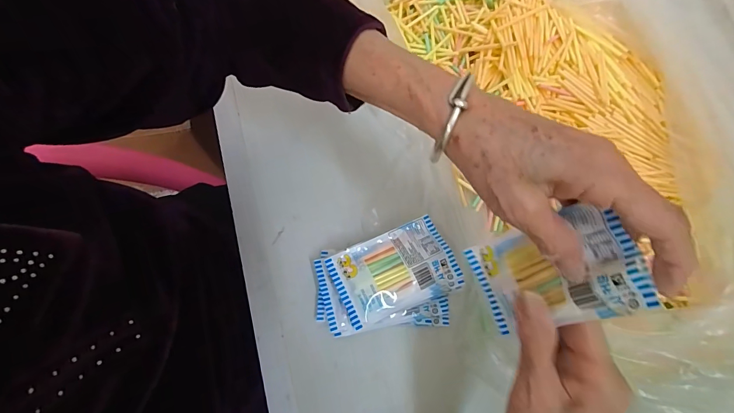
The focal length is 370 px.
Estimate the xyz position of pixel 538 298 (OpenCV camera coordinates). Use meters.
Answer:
(0.098, 0.053, 0.211)

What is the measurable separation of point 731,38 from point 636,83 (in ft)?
0.26

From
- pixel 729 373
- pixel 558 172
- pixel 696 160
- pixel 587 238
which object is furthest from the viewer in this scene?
pixel 696 160

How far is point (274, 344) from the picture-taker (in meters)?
0.34

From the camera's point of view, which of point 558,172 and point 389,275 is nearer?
point 558,172

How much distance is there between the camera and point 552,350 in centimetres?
20.7

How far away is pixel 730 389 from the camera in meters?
0.28

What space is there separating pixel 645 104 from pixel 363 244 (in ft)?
1.07

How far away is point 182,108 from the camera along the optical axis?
0.30m

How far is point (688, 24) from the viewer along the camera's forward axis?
1.221 feet

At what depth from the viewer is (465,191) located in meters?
0.38

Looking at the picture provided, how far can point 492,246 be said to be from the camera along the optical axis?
0.26 metres

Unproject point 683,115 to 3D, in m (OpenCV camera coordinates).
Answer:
(0.325, -0.093, 0.381)

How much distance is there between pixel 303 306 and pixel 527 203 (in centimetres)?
23.3

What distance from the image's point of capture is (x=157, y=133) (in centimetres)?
68.7

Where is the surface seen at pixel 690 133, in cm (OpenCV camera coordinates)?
(32.5, -7.3, 37.3)

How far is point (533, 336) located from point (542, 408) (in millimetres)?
36

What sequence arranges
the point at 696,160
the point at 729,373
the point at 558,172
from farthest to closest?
the point at 696,160 > the point at 729,373 > the point at 558,172

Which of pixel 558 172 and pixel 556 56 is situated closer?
pixel 558 172

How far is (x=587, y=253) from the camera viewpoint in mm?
209

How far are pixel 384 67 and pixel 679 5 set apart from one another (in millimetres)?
363

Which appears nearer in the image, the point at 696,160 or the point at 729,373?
the point at 729,373

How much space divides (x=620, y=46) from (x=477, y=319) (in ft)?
1.08
